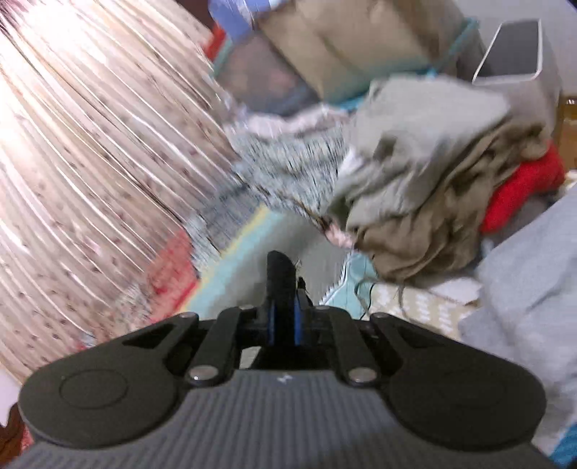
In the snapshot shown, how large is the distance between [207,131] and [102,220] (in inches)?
27.15

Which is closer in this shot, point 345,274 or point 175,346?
point 175,346

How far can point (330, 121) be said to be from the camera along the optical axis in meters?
0.600

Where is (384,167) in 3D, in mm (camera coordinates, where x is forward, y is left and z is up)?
(256, -104, 66)

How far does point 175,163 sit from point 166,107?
0.292 meters

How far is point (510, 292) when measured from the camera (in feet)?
0.577

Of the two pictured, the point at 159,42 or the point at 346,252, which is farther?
the point at 159,42

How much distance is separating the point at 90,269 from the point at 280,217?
3.472 ft

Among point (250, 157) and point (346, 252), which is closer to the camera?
point (346, 252)

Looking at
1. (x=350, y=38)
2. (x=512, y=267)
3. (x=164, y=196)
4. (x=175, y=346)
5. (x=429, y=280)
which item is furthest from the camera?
(x=164, y=196)

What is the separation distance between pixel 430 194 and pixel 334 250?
0.295m

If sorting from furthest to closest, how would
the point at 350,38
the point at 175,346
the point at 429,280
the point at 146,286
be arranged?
the point at 146,286
the point at 350,38
the point at 429,280
the point at 175,346

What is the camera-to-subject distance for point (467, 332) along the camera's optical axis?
0.208 m

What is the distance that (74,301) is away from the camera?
104.8 cm

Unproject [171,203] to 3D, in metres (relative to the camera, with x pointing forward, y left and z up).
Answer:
(1.250, 0.546, 0.142)

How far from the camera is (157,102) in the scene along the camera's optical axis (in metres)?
1.112

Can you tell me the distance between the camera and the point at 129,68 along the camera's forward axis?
3.294ft

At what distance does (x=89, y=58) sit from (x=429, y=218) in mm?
1557

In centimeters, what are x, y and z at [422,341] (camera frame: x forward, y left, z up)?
(6.8, -4.2, -3.2)

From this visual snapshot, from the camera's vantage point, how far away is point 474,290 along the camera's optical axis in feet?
0.752

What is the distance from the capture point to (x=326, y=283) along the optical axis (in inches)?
18.77

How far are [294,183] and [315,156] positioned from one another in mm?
99

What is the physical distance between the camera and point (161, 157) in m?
1.182
